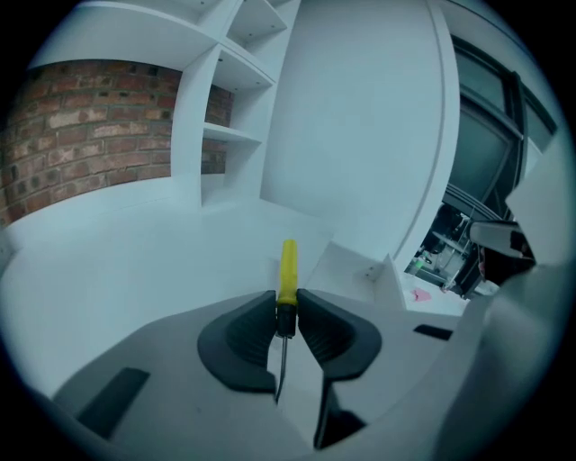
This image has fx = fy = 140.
camera to the spot at (208, 296) distance pls
(1) 64 mm (2) 247 mm (3) 100 mm (4) 157 mm

(4)

What's the depth to the spot at (230, 151)?
(1) 568 mm (2) 836 mm

(1)

Give the 3D distance separating the spot at (364, 242) and the spot at (219, 207).
(1) 777 mm (2) 541 mm

(1)

camera to the spot at (364, 242) distance pls
(1) 459 mm (2) 742 mm

(2)

In terms of distance from the camera, does the spot at (219, 207) exceed the spot at (311, 186)?
(1) No (2) Yes

(1)

